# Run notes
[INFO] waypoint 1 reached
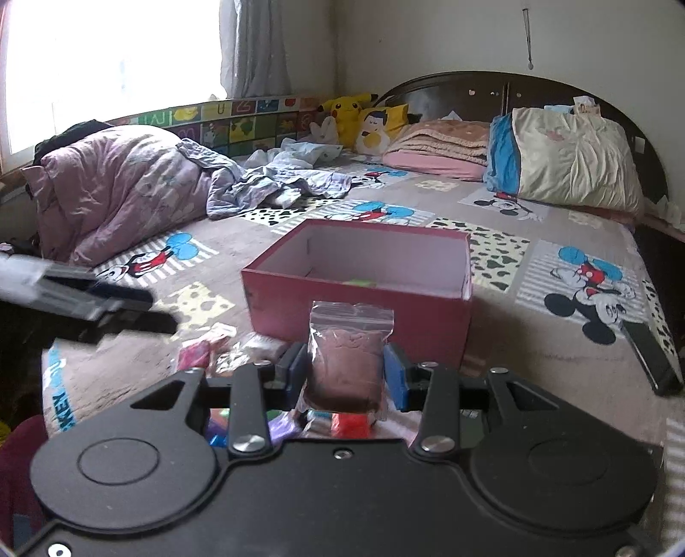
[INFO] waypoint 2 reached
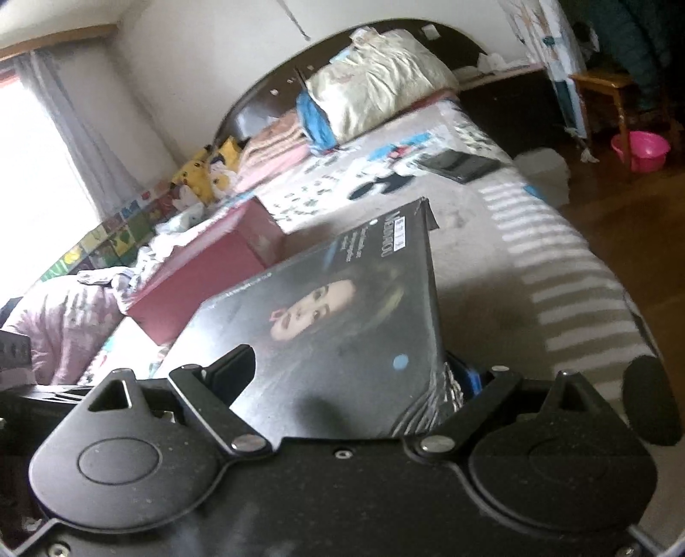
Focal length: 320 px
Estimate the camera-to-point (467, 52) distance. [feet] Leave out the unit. 4.5
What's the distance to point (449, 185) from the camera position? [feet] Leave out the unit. 1.5
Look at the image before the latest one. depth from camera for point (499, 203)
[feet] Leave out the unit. 3.2
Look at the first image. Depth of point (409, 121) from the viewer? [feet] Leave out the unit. 5.7
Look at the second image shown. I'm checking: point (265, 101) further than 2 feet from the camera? Yes
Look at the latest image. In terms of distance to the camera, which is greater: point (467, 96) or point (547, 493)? point (467, 96)
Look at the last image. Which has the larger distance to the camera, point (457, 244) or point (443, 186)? point (443, 186)
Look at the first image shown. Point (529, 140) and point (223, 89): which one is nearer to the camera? point (529, 140)
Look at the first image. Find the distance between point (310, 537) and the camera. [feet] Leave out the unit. 0.1
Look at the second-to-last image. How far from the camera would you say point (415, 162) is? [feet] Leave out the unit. 4.6
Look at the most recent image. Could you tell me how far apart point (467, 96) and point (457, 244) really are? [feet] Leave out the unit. 4.5
